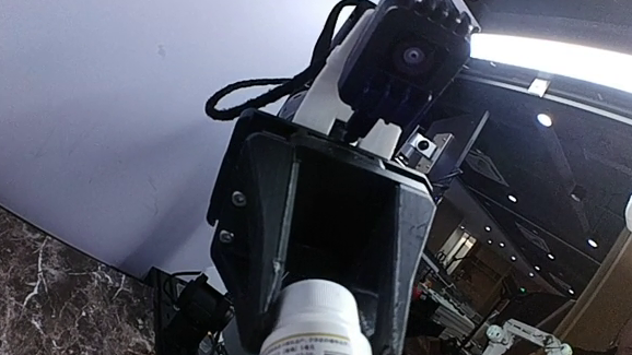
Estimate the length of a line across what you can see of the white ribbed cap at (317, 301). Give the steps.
True span: about 2.3 cm
Edge pixels: (281, 301), (356, 302)
Apparent span = sqrt((356 - 281)^2 + (302 - 301)^2) = 75 px
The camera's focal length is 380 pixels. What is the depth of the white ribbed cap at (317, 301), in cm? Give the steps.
Distance = focal length * true span / apparent span = 380 * 2.3 / 75 = 11.7 cm
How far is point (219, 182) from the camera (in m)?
0.18
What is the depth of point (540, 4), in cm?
232.0
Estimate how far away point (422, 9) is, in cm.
10.9
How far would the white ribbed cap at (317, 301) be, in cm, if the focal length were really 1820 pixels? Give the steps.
Distance = focal length * true span / apparent span = 1820 * 2.3 / 75 = 55.8 cm
